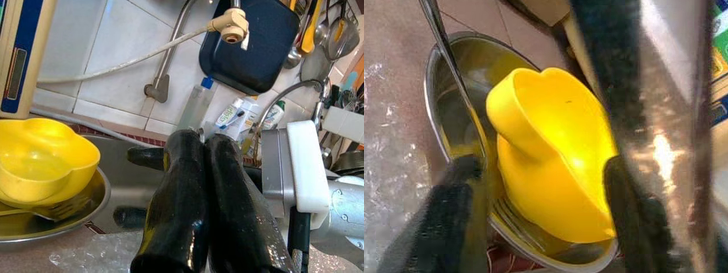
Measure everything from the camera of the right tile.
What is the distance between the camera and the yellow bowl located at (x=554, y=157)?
approx. 16.7 cm
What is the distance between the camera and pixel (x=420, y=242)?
approx. 6.3 cm
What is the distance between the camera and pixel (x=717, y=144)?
approx. 31.8 cm
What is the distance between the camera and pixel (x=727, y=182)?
approx. 44.0 cm
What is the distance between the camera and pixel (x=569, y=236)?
approx. 19.1 cm
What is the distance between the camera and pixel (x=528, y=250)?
approx. 16.4 cm
